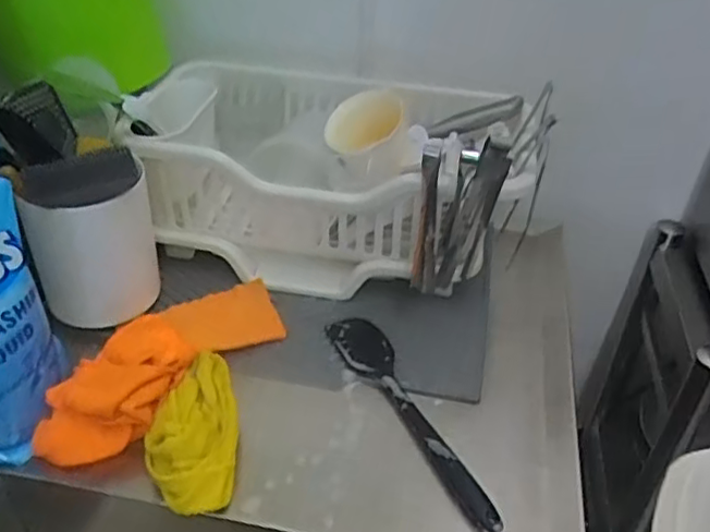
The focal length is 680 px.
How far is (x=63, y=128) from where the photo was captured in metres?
0.63

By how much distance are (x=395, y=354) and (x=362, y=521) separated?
18.2cm

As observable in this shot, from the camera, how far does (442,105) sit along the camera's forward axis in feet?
2.71

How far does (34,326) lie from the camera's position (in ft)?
1.75

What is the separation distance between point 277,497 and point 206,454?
6.9 cm

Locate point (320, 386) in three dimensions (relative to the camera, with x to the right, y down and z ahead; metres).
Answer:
(-0.033, 0.116, 0.654)

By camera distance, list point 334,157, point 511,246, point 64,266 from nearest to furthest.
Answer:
point 64,266 → point 334,157 → point 511,246

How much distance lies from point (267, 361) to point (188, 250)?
0.578ft

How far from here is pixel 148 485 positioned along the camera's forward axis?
0.56 meters

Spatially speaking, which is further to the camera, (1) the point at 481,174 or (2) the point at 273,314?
(2) the point at 273,314

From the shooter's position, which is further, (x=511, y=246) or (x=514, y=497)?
(x=511, y=246)

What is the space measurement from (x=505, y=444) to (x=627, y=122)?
495mm

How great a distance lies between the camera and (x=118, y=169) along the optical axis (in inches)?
22.39

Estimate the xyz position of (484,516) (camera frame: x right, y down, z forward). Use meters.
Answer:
(0.103, 0.199, 0.542)

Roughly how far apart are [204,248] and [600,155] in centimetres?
51.9

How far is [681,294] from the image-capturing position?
3.166 ft

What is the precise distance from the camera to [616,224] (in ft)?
3.27

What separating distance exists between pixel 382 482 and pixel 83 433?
0.822ft

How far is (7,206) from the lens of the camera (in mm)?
486

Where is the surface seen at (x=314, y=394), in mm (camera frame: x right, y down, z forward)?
(-39, 121, 646)

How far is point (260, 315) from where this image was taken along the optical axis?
2.321ft

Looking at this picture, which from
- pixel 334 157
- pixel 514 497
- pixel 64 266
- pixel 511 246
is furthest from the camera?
pixel 511 246

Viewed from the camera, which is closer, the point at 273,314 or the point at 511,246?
the point at 273,314
